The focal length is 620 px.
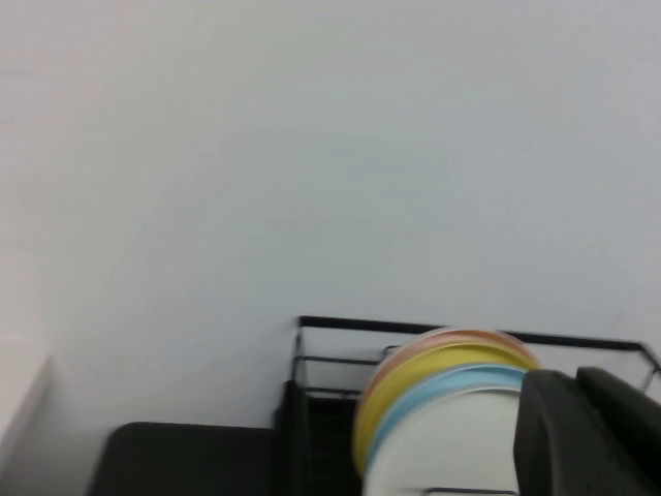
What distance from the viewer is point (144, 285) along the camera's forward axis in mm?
662

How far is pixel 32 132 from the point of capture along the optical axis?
0.580 metres

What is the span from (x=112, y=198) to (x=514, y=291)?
43.8 cm

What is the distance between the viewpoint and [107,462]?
67.6cm

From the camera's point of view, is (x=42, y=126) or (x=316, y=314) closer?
(x=42, y=126)

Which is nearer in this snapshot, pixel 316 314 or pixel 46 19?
pixel 46 19

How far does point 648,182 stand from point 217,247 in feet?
1.464

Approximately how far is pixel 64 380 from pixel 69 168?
25.9 cm

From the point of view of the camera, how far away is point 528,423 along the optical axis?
4.19 inches

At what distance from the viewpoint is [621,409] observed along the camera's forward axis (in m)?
0.093

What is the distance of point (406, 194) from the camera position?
0.632 meters

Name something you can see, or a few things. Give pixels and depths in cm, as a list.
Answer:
- plate [444, 445]: 56.0 cm

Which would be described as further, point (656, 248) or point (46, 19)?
point (656, 248)

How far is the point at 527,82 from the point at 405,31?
0.126 metres

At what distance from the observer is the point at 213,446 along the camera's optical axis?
717 millimetres

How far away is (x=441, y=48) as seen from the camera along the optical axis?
566 mm

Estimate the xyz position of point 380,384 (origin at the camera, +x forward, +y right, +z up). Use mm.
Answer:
(576, 50, -119)

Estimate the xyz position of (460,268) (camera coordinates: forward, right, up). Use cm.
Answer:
(67.7, 14.5, -1.3)
